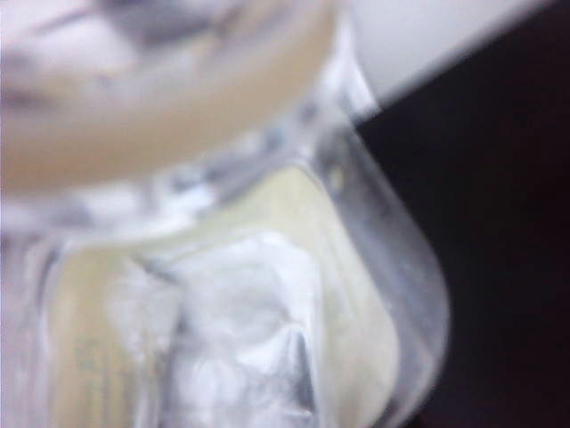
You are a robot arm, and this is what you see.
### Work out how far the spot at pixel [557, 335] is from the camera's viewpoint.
Around 0.23 metres

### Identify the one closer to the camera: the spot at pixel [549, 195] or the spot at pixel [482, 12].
The spot at pixel [549, 195]

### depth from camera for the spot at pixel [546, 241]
Around 0.23 metres

